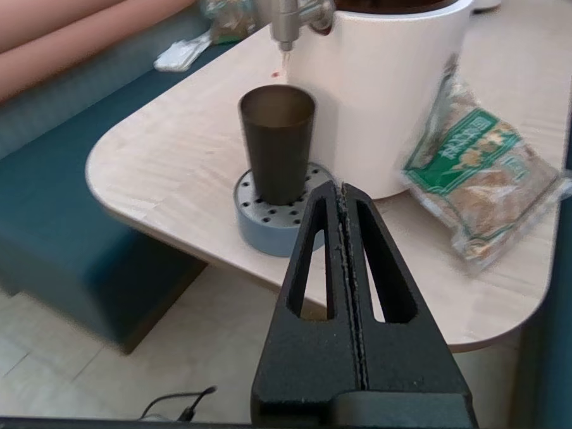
Pixel <304, 173> appears at a camera distance of 44.4 cm.
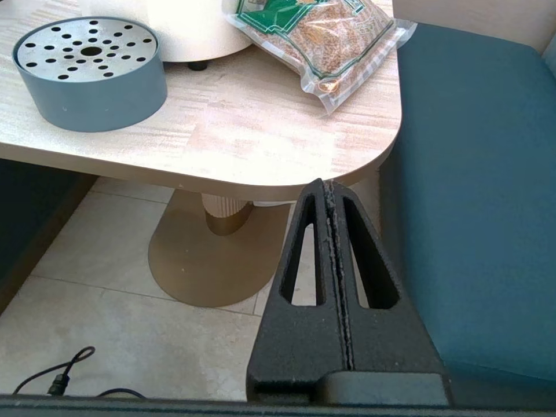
The teal bench seat near <499, 202> appears at a camera distance of 73.9 cm.
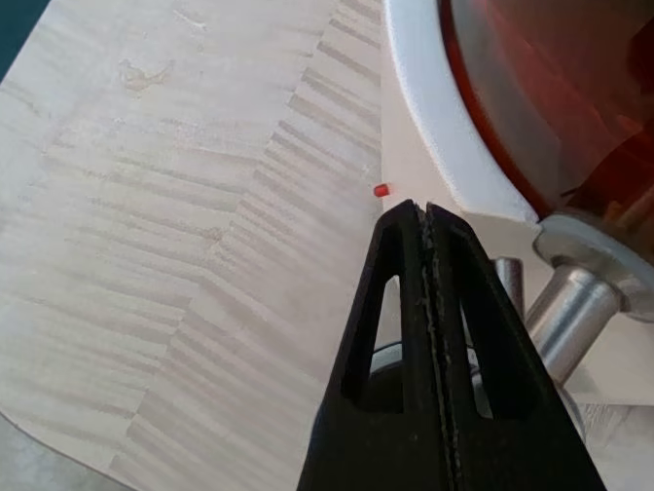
The tap near <575, 318> appears at a camera distance of 12.8 cm.
